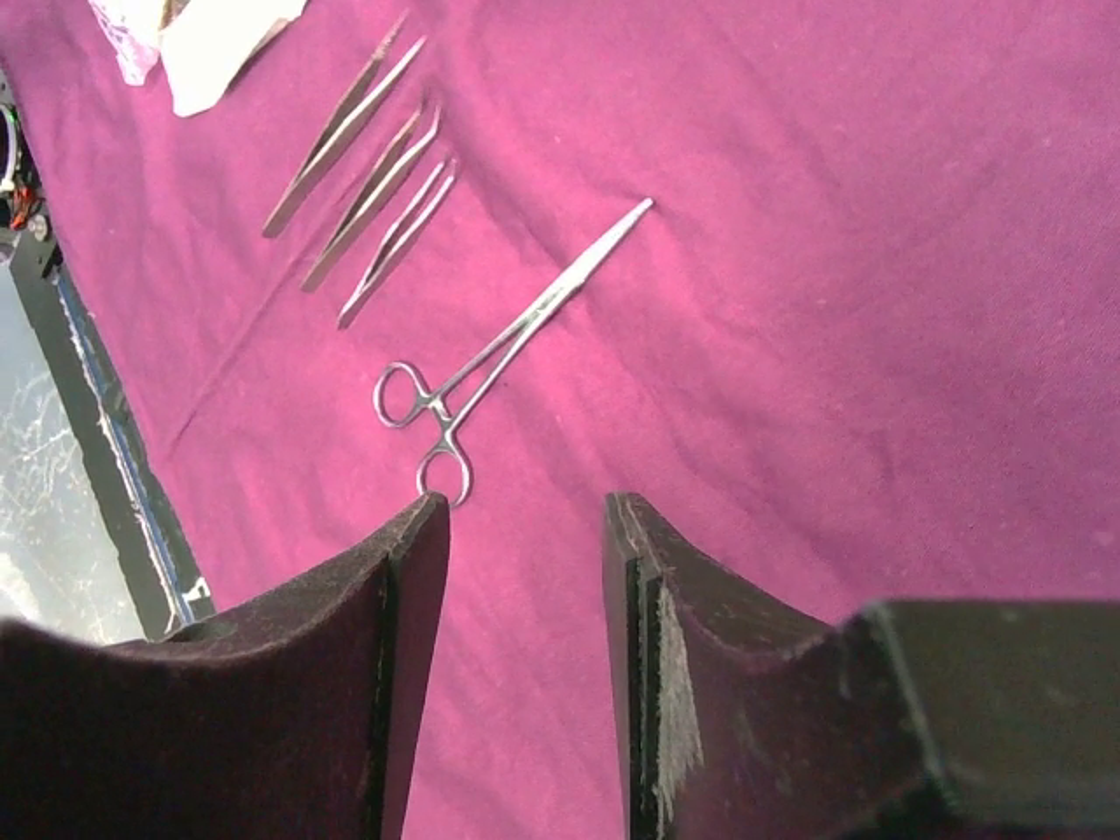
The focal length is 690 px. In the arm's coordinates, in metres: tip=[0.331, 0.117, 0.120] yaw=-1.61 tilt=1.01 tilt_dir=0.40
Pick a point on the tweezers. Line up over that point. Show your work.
Tweezers: pixel (417, 214)
Where the gripper would land: (698, 473)
Gap right in the picture: about -0.130 m
Gap up in the picture: about 0.109 m
Picture right, in the arm's axes = (cos(yaw), sin(yaw)) = (cos(-1.61), sin(-1.61)) = (-0.039, -0.999)
Picture up, in the arm's axes = (-sin(yaw), cos(yaw)) = (0.999, -0.039)
Move = gap right * picture right + gap up * picture up = -0.130 * (-0.039, -0.999) + 0.109 * (0.999, -0.039) = (0.114, 0.126) m
Target = tip + move = (0.331, 0.117) + (0.114, 0.126) = (0.445, 0.243) m
Distance to move = sqrt(0.114^2 + 0.126^2) = 0.170 m
Lined up before moving (within 0.02 m)? 0.170 >= 0.02, so no
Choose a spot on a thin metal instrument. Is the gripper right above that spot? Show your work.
Thin metal instrument: pixel (426, 401)
Where the gripper would land: (698, 473)
Gap right in the picture: about -0.125 m
Gap up in the picture: about 0.026 m
Picture right, in the arm's axes = (cos(yaw), sin(yaw)) = (cos(-1.61), sin(-1.61)) = (-0.039, -0.999)
Picture up, in the arm's axes = (-sin(yaw), cos(yaw)) = (0.999, -0.039)
Move = gap right * picture right + gap up * picture up = -0.125 * (-0.039, -0.999) + 0.026 * (0.999, -0.039) = (0.031, 0.124) m
Target = tip + move = (0.331, 0.117) + (0.031, 0.124) = (0.362, 0.241) m
Distance to move = sqrt(0.031^2 + 0.124^2) = 0.128 m
Lined up (within 0.02 m)? 0.128 >= 0.02, so no
